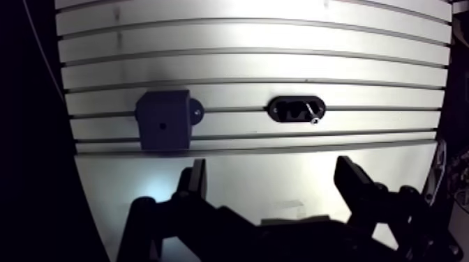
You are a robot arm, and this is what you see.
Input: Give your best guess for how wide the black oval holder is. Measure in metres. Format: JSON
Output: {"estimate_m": 0.045}
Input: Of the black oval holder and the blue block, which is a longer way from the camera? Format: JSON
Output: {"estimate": "black oval holder"}
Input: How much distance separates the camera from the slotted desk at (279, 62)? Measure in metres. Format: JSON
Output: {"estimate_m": 0.425}
